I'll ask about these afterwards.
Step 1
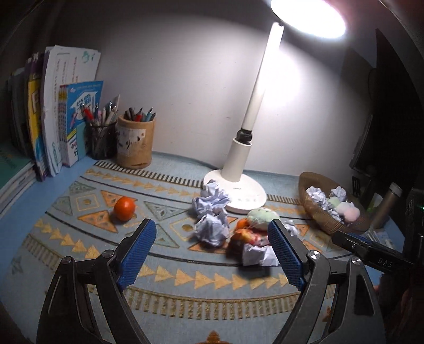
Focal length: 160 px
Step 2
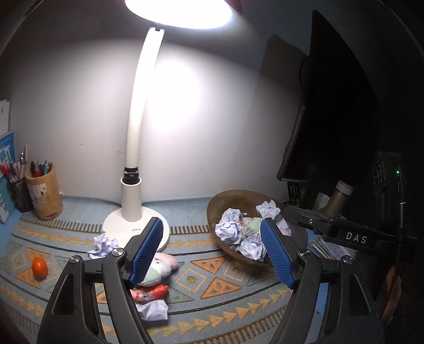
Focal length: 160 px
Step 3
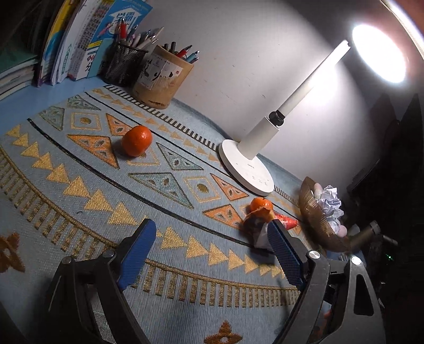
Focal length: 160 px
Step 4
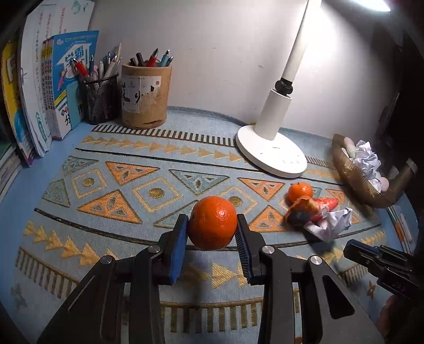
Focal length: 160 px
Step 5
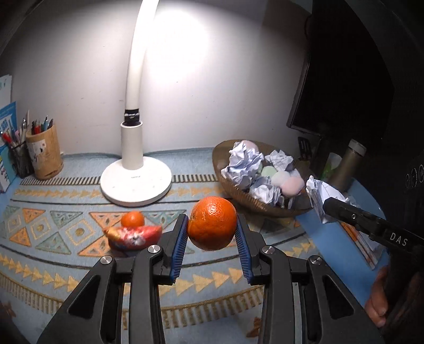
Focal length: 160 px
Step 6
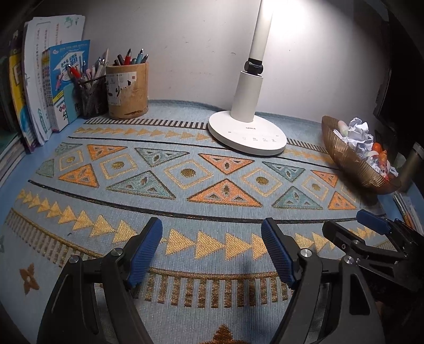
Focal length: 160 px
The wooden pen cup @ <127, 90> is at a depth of 0.261 meters.
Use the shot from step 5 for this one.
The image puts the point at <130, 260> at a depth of 0.072 meters.
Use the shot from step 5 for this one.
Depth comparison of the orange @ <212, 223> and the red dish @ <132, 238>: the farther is the red dish.
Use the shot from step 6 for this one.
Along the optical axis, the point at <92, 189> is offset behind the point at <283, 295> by 0.056 meters.
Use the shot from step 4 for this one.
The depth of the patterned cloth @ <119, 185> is 0.186 meters.
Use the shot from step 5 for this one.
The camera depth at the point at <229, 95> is 0.376 meters.
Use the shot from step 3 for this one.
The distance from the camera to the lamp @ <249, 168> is 0.339 meters.
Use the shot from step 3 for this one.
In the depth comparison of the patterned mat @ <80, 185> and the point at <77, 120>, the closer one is the patterned mat @ <80, 185>.
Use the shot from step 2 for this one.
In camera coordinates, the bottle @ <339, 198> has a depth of 0.428 meters.
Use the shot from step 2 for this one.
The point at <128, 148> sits 0.277 meters from the camera.
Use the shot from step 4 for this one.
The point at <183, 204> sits 0.189 meters from the camera.
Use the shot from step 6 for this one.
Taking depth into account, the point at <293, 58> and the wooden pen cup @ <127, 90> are 0.376 meters apart.
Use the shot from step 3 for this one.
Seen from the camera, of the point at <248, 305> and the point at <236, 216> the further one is the point at <236, 216>.
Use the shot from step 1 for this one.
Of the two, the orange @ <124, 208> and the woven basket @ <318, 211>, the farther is the woven basket.
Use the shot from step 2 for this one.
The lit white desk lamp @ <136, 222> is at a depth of 0.344 meters.
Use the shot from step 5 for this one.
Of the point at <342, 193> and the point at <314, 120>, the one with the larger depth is the point at <342, 193>.
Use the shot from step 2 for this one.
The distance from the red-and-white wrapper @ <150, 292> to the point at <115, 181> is 0.289 meters.
